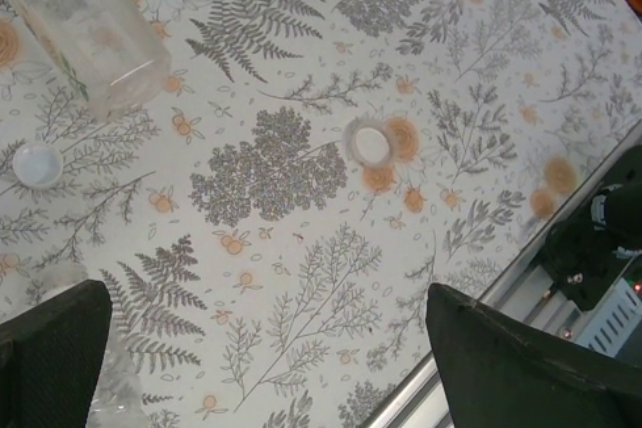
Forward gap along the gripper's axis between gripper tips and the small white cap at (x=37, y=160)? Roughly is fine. 0.17 m.
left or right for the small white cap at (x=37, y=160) Left.
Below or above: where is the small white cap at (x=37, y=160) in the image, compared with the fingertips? Above.
